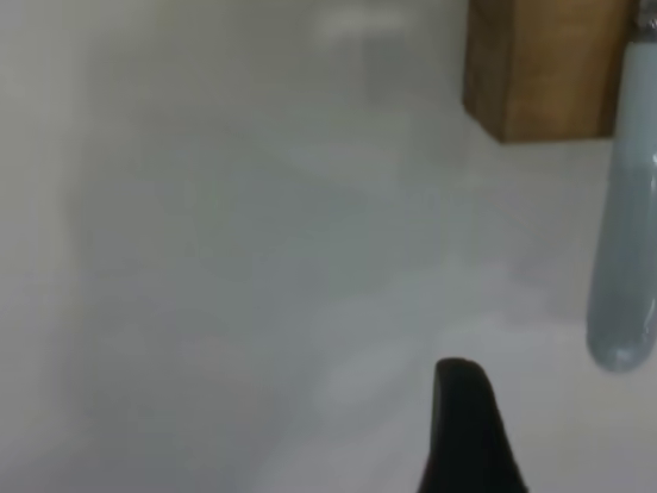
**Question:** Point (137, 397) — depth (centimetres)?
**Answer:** ~20.1 centimetres

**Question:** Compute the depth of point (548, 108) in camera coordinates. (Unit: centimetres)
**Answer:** ~14.7 centimetres

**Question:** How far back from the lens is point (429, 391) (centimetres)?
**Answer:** ~20.8 centimetres

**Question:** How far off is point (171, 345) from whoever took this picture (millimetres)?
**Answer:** ~196 millimetres

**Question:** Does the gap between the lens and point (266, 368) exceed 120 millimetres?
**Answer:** yes

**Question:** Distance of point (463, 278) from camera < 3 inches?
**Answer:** no

